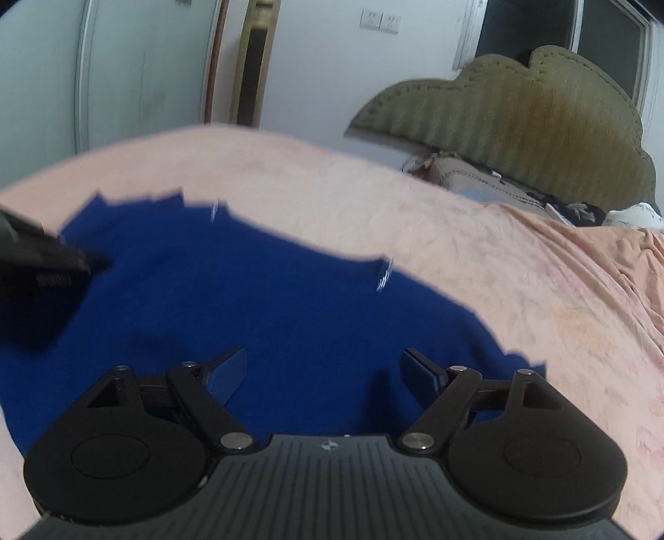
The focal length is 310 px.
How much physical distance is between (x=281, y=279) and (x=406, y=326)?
103mm

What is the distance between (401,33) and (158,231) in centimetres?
137.5

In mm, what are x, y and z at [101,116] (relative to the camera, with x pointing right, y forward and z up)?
(-762, 719, 542)

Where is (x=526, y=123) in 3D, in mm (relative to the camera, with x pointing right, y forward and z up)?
(898, 1063, 704)

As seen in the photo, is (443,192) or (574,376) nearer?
(574,376)

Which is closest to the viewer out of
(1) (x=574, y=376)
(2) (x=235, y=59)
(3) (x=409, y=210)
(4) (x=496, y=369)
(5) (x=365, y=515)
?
(5) (x=365, y=515)

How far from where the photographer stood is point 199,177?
0.399 meters

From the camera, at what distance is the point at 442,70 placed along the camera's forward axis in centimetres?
107.6

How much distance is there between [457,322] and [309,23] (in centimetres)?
145.5

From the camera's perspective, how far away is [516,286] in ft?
1.072

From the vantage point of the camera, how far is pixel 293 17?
103.6 cm

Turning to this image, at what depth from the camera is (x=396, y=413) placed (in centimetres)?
15.9

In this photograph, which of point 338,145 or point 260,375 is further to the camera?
point 338,145

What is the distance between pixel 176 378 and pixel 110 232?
0.225 metres

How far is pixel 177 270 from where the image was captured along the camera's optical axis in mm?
211

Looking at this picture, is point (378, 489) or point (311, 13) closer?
point (378, 489)

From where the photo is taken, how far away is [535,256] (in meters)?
0.423

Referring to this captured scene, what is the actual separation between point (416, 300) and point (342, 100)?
1279mm

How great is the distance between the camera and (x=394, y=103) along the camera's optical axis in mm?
1171

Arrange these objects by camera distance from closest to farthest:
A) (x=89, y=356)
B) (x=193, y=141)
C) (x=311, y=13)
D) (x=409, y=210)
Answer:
(x=89, y=356), (x=409, y=210), (x=193, y=141), (x=311, y=13)

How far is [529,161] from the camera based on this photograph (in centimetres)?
115.5

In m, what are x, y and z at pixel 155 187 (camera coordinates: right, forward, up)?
(-0.231, 0.353, 0.122)

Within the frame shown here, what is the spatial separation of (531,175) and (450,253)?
4.114ft
